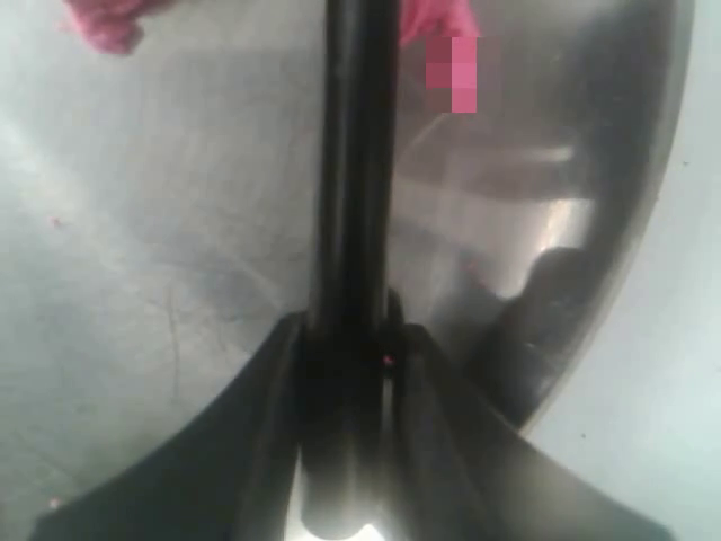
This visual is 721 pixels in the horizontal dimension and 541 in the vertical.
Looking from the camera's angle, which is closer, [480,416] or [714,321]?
[480,416]

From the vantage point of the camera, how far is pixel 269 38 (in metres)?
0.104

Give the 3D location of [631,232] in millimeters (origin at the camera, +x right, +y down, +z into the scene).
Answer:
(60, -3, 123)

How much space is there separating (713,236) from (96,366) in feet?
0.452

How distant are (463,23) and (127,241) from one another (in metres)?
0.077

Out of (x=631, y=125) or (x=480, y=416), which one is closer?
(x=480, y=416)

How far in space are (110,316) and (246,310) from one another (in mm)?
26

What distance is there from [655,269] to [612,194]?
0.077 feet

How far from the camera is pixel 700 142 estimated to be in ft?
0.404

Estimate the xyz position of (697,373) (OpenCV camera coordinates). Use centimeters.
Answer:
(8.3, 3.1, 13.7)

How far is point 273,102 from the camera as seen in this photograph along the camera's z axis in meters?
0.107

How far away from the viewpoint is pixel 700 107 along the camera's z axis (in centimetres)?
12.1

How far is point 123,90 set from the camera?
0.102m

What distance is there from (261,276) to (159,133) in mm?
34

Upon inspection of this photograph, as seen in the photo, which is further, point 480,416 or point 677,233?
point 677,233

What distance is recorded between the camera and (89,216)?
106 millimetres

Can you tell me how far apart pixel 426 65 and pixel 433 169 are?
0.066 ft

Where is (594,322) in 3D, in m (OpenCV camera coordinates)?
(0.053, 0.017, 0.126)

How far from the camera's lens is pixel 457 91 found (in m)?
0.110

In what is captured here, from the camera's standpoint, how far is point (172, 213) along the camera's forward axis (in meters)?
0.108

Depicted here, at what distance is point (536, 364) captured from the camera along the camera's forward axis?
12.5 cm
